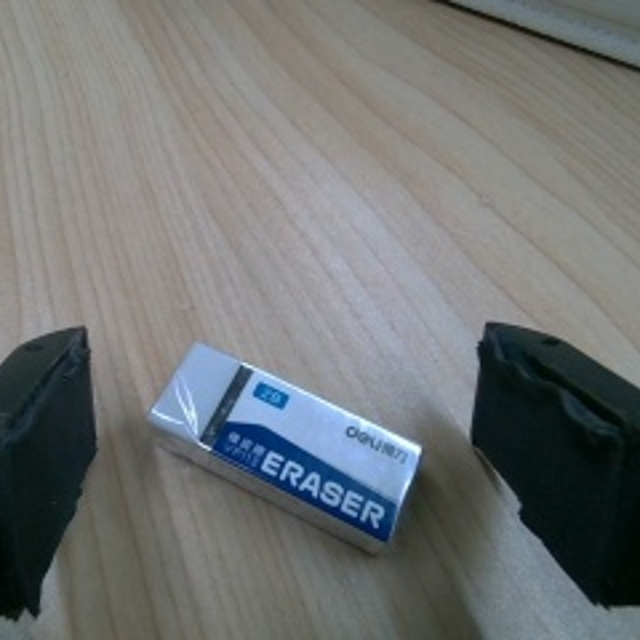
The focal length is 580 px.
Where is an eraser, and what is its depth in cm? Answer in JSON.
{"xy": [270, 436], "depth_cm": 9.3}
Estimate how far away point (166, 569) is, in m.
0.094
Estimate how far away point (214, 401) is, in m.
0.096
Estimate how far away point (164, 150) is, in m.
0.141
